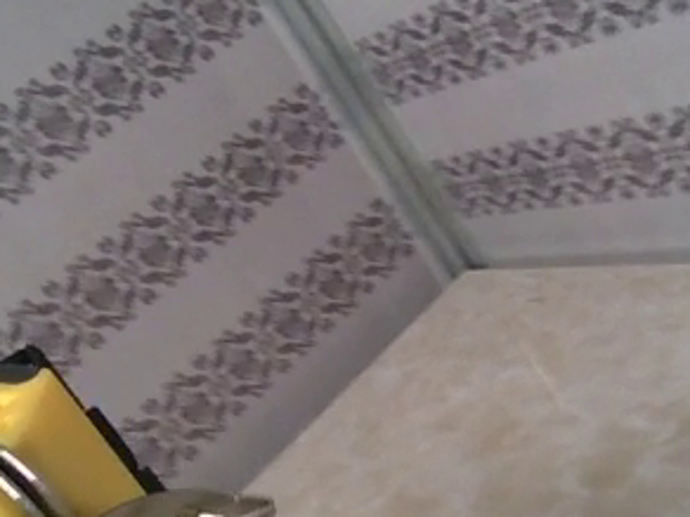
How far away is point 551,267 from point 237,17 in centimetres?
36.4

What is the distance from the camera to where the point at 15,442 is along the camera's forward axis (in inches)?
5.53

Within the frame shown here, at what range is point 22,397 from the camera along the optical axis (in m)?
0.161

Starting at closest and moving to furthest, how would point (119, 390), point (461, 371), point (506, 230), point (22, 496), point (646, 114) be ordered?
point (22, 496) < point (646, 114) < point (461, 371) < point (119, 390) < point (506, 230)

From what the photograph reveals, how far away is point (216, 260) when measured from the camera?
0.852 m

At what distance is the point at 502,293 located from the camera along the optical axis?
831 millimetres

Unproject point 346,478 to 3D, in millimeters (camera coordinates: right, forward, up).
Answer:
(1, 713, -171)

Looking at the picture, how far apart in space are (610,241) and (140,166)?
410 mm

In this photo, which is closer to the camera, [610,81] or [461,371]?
[610,81]

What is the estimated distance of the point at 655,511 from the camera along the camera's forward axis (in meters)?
0.483

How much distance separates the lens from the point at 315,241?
0.903 meters

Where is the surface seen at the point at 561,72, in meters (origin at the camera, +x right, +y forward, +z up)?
(0.164, 0.716, 0.140)

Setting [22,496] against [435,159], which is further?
[435,159]

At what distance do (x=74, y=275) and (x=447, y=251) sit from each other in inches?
14.65

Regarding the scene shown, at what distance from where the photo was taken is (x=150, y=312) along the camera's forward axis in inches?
32.29

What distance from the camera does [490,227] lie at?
913 millimetres

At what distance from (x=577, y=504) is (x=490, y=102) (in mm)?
387

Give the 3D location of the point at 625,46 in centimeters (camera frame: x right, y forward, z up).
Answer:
(19.5, 65.9, 14.7)

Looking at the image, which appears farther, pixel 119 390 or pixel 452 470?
pixel 119 390

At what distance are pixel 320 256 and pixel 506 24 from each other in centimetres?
29.0

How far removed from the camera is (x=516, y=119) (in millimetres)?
789

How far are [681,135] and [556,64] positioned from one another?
11.1 centimetres

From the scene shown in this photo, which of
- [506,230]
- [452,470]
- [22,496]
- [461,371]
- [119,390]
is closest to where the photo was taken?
[22,496]
